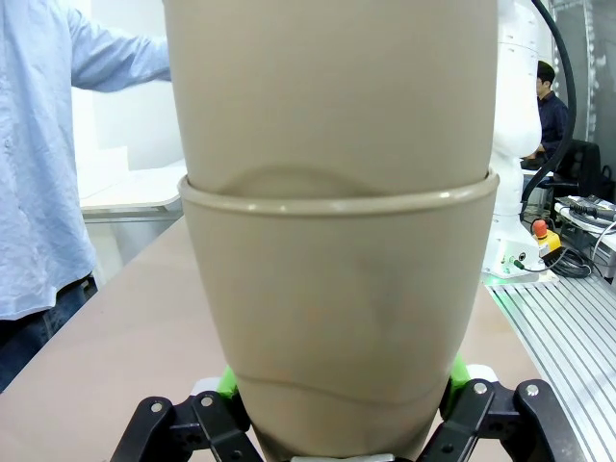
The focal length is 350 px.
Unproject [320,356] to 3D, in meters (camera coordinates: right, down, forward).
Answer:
(0.003, 0.027, 0.075)

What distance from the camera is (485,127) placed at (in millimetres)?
63

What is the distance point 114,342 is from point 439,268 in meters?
0.434

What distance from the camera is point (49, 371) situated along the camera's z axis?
31.7cm

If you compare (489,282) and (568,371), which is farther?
(489,282)

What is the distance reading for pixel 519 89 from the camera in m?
0.590

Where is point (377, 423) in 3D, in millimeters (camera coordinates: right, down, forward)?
(19, 51, 85)

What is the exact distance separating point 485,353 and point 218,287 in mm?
361

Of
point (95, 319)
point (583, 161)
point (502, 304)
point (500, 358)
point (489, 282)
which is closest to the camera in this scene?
point (500, 358)

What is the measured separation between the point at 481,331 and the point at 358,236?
1.285 feet

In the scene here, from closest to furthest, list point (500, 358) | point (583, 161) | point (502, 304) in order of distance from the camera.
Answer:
point (500, 358), point (502, 304), point (583, 161)

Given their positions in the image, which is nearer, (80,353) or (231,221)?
(231,221)

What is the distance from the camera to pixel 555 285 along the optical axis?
70.7 cm

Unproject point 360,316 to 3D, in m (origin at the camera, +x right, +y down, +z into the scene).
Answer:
(0.011, 0.016, 0.070)

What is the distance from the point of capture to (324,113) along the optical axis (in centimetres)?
5.6

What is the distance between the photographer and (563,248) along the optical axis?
81.4 cm

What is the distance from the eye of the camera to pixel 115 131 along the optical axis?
6.050 feet

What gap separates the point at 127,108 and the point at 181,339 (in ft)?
6.815

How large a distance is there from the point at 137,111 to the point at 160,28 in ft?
2.422

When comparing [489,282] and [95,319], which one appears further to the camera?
[489,282]

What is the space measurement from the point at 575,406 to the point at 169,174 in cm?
159.1

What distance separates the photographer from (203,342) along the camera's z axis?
389mm

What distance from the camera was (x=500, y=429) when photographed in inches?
3.24
